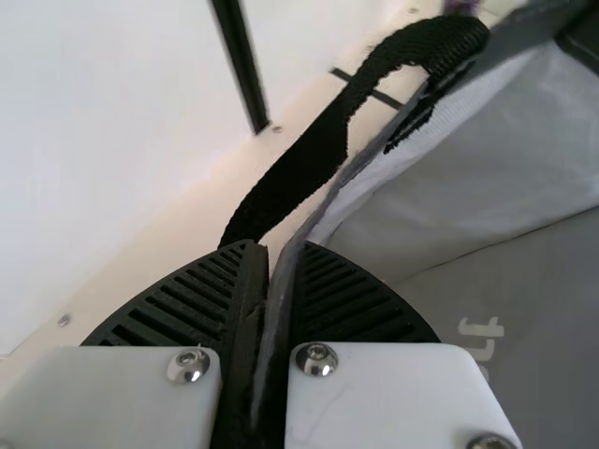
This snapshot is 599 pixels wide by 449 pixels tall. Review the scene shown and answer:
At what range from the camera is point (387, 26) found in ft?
2.367

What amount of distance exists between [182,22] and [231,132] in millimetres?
194

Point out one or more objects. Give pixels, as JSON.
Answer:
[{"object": "bag", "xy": [448, 159]}]

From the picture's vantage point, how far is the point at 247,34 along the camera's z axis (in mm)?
489

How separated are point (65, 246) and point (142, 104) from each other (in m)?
0.216

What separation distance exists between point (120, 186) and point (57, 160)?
0.094 metres

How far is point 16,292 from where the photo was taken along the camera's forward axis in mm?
463

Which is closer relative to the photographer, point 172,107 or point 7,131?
point 7,131

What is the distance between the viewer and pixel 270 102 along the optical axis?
0.612m

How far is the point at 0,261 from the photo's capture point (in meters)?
0.424

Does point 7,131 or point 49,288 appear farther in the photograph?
point 49,288

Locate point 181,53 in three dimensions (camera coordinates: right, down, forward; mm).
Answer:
(-141, -197, 433)

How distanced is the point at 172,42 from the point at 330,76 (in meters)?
0.340

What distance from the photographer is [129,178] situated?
488 millimetres

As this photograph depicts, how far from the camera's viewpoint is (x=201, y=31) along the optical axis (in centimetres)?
43.6

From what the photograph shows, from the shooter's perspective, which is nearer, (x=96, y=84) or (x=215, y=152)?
(x=96, y=84)

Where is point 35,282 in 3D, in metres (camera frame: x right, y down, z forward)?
(-0.349, 0.084, 0.477)

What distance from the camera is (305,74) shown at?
0.637 metres
